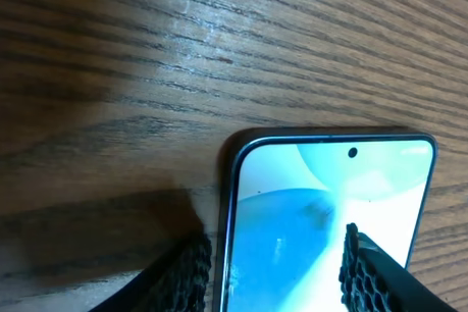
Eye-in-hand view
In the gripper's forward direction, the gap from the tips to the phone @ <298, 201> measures 0.008 m.
